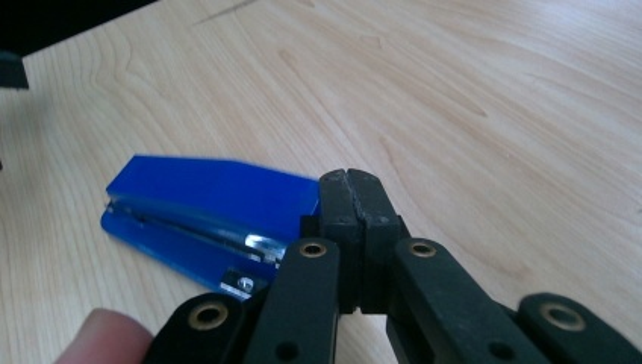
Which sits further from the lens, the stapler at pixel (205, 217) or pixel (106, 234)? Pixel (106, 234)
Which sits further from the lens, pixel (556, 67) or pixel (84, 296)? Pixel (556, 67)
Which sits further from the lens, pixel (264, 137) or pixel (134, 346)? Pixel (264, 137)
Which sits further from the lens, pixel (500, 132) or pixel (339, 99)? Pixel (339, 99)
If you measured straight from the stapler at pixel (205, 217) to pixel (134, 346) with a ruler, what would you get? 3.3 in
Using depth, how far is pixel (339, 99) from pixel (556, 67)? 5.3 in
